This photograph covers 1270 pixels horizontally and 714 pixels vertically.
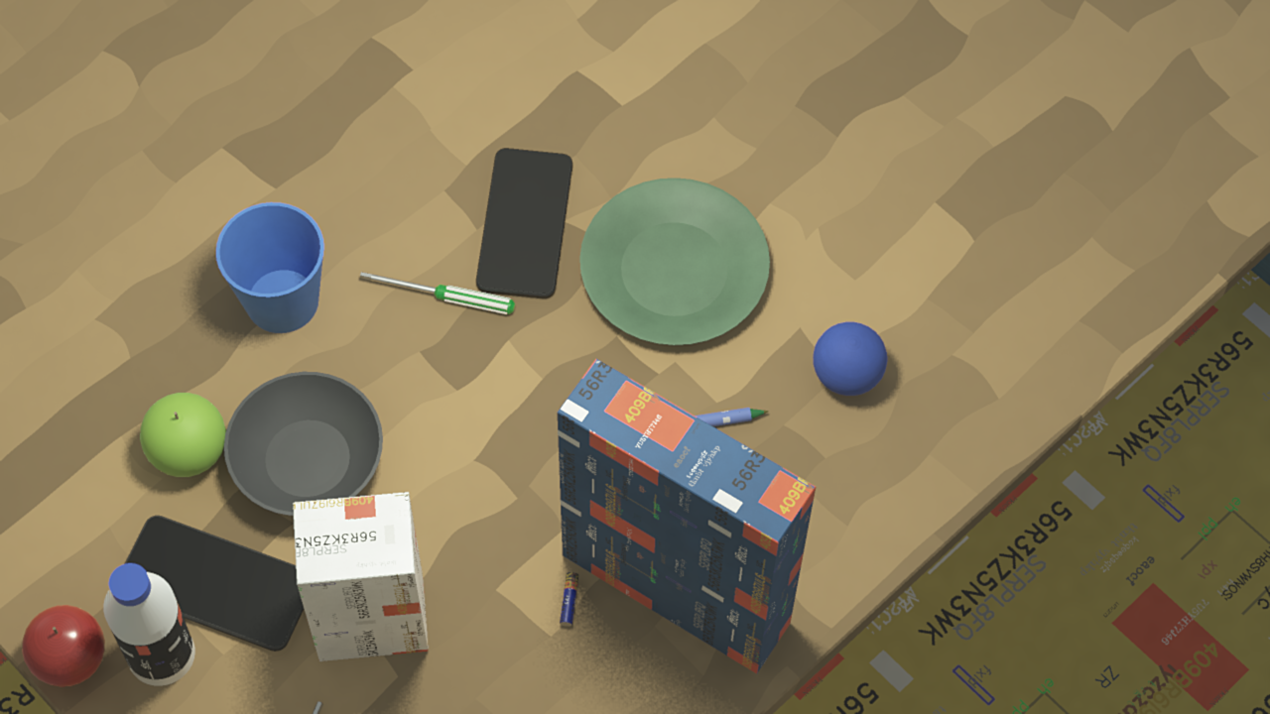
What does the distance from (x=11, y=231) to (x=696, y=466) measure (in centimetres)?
73.9

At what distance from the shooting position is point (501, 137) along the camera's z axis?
7.595ft

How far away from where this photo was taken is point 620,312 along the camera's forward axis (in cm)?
222.2

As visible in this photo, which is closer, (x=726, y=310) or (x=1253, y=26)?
(x=726, y=310)

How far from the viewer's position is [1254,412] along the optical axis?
10.049ft

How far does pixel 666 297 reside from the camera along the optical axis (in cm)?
224.0

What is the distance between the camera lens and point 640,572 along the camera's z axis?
205.9 cm

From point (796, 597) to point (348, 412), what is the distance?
1.334 feet

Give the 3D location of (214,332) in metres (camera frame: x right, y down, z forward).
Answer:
(-0.362, -0.021, 2.225)

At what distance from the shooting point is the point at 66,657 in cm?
203.6

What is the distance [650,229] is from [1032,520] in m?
0.906

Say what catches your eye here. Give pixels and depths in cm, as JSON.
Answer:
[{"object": "bottle", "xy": [148, 626], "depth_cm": 197.8}, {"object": "plate", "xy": [675, 261], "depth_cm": 225.7}]

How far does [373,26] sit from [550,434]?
0.444 m

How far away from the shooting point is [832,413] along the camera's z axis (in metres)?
2.198

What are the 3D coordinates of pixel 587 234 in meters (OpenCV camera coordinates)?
(-0.041, -0.107, 2.249)

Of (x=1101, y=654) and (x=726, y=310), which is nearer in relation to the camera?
(x=726, y=310)

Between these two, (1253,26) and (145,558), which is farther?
(1253,26)

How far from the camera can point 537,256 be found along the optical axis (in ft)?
7.390
